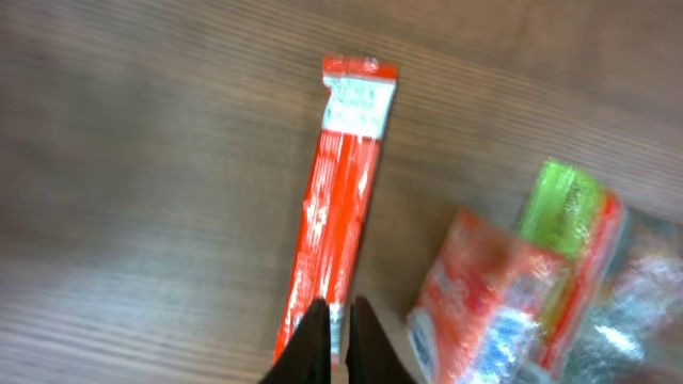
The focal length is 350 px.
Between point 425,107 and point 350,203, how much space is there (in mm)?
58

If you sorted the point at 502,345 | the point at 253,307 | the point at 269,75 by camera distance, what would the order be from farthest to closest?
the point at 253,307
the point at 269,75
the point at 502,345

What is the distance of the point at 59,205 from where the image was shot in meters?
0.159

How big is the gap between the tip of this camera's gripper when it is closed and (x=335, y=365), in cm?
11.0

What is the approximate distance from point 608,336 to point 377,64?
16.9cm

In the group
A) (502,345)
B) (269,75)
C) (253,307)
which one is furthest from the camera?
(253,307)

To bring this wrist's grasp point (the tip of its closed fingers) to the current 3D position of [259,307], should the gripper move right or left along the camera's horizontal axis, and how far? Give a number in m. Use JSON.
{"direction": "left", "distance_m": 0.042}

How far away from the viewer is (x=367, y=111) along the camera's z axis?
153 millimetres

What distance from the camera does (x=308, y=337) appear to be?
70mm

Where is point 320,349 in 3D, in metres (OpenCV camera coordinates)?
(-0.004, 0.030, 0.066)

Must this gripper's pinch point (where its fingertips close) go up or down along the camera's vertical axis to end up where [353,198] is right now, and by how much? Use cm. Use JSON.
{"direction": "up", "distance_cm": 3.1}

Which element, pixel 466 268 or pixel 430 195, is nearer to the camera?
pixel 466 268

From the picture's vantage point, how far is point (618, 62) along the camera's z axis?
168 mm

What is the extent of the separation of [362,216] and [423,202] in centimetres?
3.2

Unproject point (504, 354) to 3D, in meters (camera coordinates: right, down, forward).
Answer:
(0.063, 0.063, 0.133)

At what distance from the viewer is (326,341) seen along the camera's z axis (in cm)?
7.0

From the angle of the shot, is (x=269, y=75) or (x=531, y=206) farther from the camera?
(x=531, y=206)

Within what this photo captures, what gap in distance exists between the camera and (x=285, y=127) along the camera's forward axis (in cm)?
16.1

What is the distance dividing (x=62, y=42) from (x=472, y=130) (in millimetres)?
187

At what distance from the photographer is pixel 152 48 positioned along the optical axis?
149 millimetres

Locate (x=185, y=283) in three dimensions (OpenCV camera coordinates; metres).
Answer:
(-0.078, 0.045, 0.172)

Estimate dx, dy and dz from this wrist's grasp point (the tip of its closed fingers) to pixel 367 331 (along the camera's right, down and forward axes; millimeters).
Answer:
(6, -5, -23)

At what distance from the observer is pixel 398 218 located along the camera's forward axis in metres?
0.174

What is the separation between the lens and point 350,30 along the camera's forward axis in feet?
0.508

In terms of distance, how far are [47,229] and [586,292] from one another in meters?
0.257
